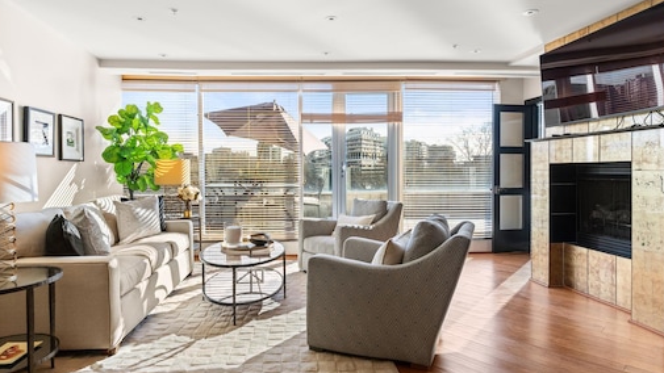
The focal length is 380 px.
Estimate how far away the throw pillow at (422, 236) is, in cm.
234.6
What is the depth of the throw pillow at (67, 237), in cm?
262.3
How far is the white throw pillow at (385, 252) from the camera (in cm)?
241.8
